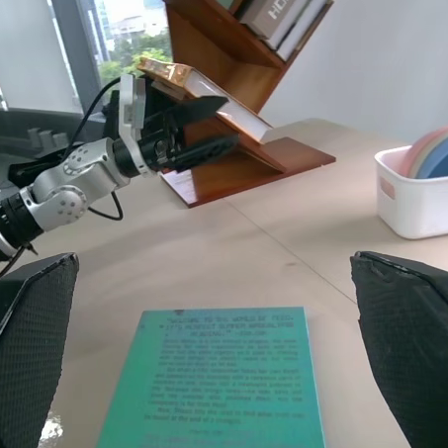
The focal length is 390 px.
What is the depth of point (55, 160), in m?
0.459
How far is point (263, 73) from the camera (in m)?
0.629
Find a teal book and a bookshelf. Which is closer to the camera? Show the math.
Teal book: at (217, 388), depth ≈ 29.5 cm
Bookshelf: at (258, 74), depth ≈ 63.9 cm
Depths: 29.5 < 63.9
Closer: teal book
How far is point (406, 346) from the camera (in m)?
0.075
